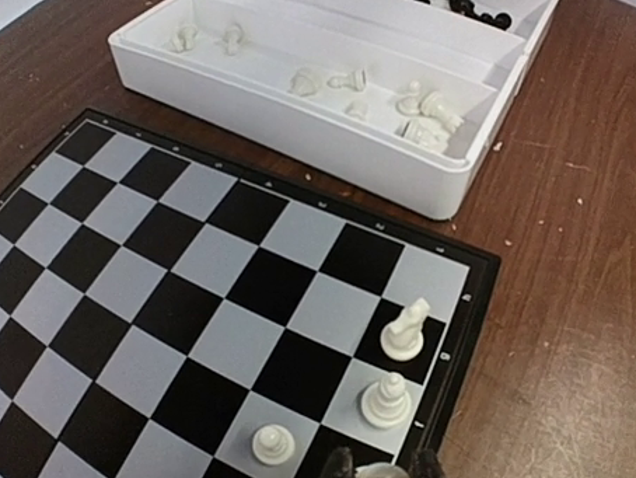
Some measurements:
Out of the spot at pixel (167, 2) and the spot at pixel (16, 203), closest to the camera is the spot at pixel (16, 203).
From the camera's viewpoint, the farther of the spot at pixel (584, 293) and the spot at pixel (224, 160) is the spot at pixel (224, 160).
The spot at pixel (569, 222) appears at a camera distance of 25 cm.
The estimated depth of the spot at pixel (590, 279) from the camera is 23 cm.
